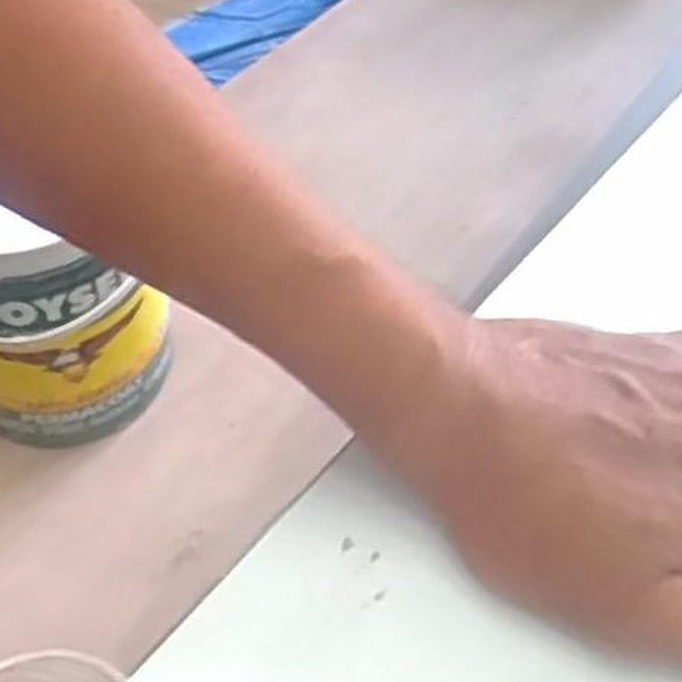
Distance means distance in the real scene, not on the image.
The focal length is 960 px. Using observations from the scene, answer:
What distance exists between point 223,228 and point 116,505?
461 mm

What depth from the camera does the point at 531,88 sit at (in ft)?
3.188

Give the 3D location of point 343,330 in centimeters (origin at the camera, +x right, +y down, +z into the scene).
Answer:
(0.1, -0.3, 27.3)

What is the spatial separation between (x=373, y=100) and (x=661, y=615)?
0.786 m

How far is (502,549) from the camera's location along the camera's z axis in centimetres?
27.7

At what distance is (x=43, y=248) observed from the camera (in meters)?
0.532

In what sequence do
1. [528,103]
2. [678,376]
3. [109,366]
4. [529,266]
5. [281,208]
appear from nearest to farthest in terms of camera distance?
[281,208]
[678,376]
[529,266]
[109,366]
[528,103]

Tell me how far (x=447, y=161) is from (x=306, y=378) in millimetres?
709

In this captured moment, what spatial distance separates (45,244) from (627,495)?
1.209 ft

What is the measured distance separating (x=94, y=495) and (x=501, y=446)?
0.474m

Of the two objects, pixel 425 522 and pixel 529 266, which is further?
pixel 529 266

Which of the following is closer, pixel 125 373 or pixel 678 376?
pixel 678 376

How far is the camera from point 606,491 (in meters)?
0.271

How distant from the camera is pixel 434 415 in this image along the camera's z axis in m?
0.275

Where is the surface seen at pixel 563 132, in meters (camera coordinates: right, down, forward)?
(0.213, -0.201, 0.930)

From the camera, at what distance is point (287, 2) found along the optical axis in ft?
3.577

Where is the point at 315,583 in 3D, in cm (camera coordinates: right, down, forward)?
(-0.8, 7.0, 29.5)

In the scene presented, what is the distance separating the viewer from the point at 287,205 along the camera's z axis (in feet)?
0.862

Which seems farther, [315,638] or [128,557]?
[128,557]

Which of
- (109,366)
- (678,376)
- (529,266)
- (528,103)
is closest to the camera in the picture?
(678,376)

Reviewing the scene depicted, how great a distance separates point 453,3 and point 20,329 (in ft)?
2.292

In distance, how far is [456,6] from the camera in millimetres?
1070

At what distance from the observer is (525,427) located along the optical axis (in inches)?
10.84
